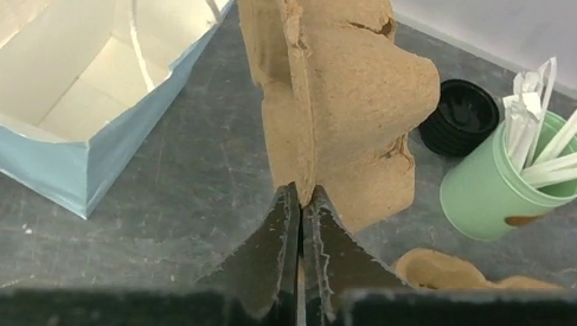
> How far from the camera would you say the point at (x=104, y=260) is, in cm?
56.4 centimeters.
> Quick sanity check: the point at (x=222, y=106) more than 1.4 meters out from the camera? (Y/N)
N.
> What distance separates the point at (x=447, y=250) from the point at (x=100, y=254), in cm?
40.5 centimeters.
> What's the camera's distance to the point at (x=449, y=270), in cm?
54.5 centimeters.
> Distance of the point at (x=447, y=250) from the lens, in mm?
631 millimeters.
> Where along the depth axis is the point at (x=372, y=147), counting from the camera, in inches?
5.9 inches.
